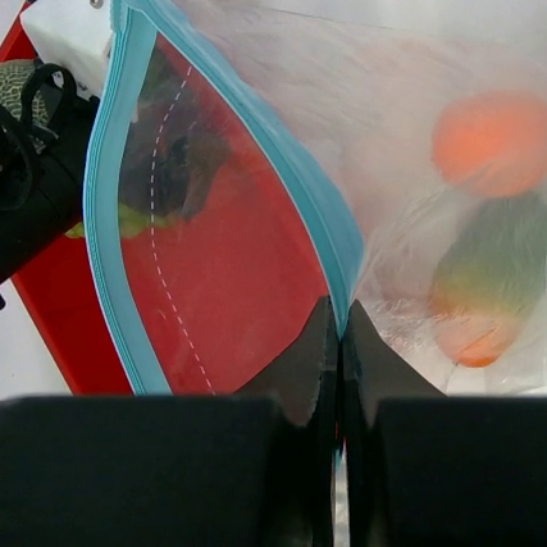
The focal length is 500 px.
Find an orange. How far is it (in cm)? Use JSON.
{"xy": [493, 144], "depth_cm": 34.1}
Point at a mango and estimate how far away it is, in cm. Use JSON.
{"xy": [493, 267], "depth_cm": 33.8}
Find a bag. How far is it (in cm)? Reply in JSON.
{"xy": [355, 86], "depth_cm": 38.8}
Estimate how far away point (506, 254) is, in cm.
33.8
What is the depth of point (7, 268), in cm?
25.6
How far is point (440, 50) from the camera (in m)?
0.363
